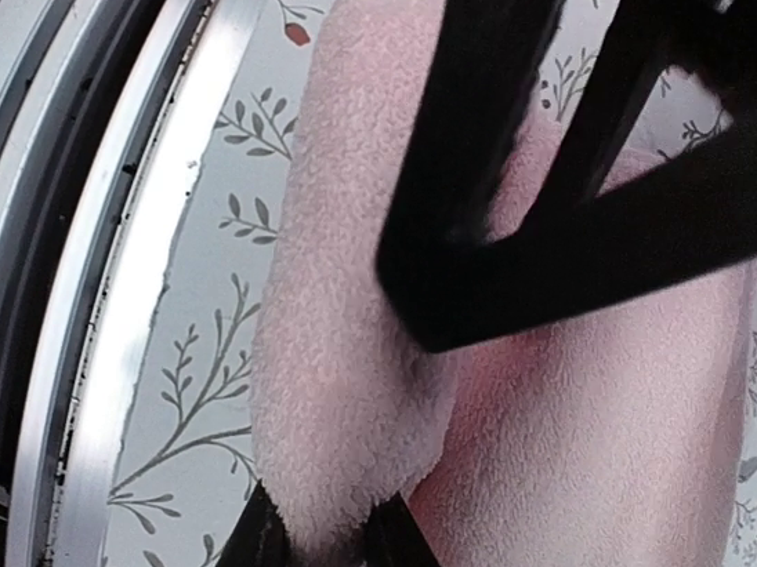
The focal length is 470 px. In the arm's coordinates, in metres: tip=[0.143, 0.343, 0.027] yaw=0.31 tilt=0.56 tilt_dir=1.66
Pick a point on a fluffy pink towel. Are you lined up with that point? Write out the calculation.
Fluffy pink towel: at (580, 472)
Going straight down, the gripper lands at: (326, 495)
Offset right in the image: about 0.072 m
Offset up in the image: about -0.008 m (as if seen from straight overhead; perspective puts the point's pixel above the landing spot)
Image right, in the arm's axes = (cos(yaw), sin(yaw)) = (cos(0.31), sin(0.31)) = (0.952, 0.305)
Image up, in the arm's axes = (-sin(yaw), cos(yaw)) = (-0.305, 0.952)
Move = offset right * image right + offset up * image up = 0.072 * (0.952, 0.305) + (-0.008) * (-0.305, 0.952) = (0.071, 0.014) m
New position = tip + move = (0.143, 0.343) + (0.071, 0.014) = (0.214, 0.357) m
Distance to move = sqrt(0.071^2 + 0.014^2) = 0.072 m
Lined up (within 0.02 m)? 0.072 >= 0.02, so no
